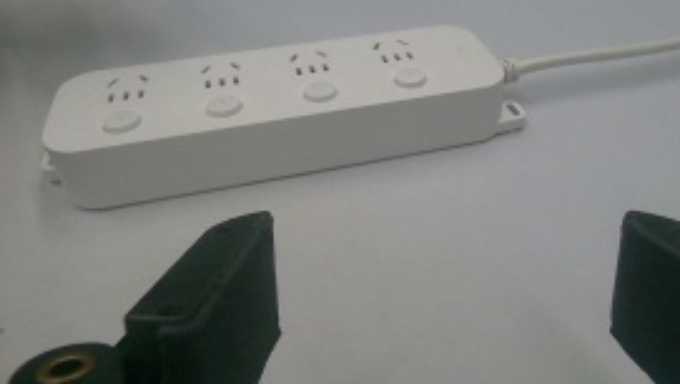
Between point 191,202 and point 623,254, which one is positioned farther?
point 191,202

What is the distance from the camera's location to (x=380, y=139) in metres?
0.250

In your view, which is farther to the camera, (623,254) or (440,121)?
(440,121)

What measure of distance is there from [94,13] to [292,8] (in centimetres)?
13.9

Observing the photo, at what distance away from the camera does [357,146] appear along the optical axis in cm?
25.1

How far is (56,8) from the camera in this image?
0.414 metres

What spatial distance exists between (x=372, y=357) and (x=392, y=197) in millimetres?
81

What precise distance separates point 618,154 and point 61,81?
1.018 ft

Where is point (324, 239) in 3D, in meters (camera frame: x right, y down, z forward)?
(-0.006, 0.020, 0.223)

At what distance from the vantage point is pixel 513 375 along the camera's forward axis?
0.171 metres

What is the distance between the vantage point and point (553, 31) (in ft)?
1.163

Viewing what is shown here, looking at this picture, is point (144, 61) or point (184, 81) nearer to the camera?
point (184, 81)

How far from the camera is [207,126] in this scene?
23.4 cm

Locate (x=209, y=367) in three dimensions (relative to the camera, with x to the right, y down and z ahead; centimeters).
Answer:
(-1.7, 2.3, 7.1)

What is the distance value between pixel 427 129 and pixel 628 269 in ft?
0.542

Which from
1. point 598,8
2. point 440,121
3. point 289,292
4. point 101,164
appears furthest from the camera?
point 598,8

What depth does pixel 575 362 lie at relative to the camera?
17.3 centimetres

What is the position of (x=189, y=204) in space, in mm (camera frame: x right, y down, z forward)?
(-65, 6, 245)

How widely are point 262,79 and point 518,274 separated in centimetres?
14.7

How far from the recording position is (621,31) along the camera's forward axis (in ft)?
1.144

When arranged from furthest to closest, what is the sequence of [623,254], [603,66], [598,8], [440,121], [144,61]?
[598,8]
[144,61]
[603,66]
[440,121]
[623,254]

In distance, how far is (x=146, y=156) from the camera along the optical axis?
23.3cm

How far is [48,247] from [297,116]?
11.4 centimetres
